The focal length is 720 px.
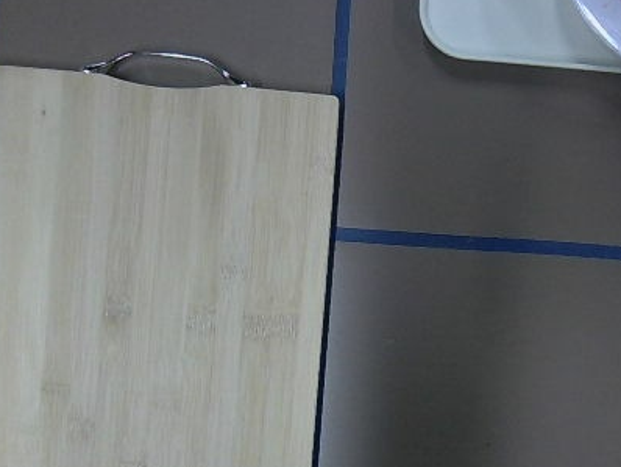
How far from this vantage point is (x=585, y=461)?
50.1 centimetres

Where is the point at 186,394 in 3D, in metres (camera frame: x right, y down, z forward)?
(-0.085, 0.111, 0.504)

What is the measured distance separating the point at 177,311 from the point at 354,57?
214 millimetres

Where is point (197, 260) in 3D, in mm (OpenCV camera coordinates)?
(-76, 18, 503)

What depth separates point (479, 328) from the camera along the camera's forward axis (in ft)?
1.662

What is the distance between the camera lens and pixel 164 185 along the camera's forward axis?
504 millimetres

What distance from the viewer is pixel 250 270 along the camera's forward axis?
501 mm

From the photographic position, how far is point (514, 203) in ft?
1.662

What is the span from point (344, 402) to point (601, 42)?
1.028ft

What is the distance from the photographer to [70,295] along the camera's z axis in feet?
1.664

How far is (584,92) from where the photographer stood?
506 millimetres

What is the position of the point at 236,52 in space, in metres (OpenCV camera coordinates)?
(-0.050, -0.124, 0.516)

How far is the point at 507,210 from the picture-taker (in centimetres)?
50.7

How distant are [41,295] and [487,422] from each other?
32.2cm

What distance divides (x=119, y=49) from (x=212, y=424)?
26.5 centimetres

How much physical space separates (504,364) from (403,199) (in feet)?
0.458

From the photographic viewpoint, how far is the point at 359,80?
512 millimetres

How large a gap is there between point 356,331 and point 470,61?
0.207 m
